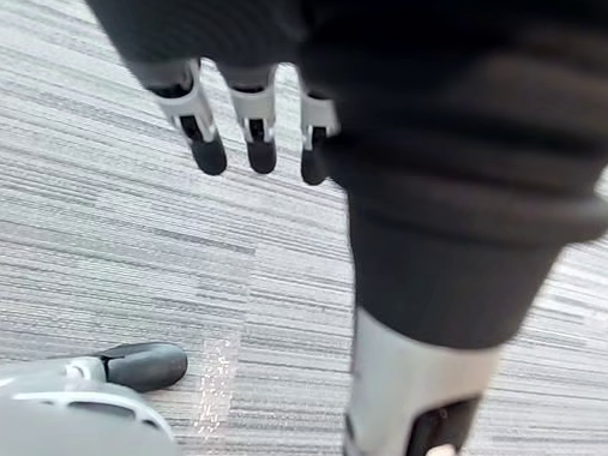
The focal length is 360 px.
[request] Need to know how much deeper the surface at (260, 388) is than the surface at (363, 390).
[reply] Around 20.1 inches.
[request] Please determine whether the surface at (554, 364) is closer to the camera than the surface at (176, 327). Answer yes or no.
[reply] No.
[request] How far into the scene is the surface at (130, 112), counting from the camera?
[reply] Around 24.4 inches.
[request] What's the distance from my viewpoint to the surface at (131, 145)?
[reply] Around 23.9 inches.
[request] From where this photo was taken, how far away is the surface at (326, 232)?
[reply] Around 27.0 inches.
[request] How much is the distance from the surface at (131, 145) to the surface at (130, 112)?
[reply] Around 2.4 inches.
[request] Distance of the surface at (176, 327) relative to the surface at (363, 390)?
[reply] Around 21.6 inches.
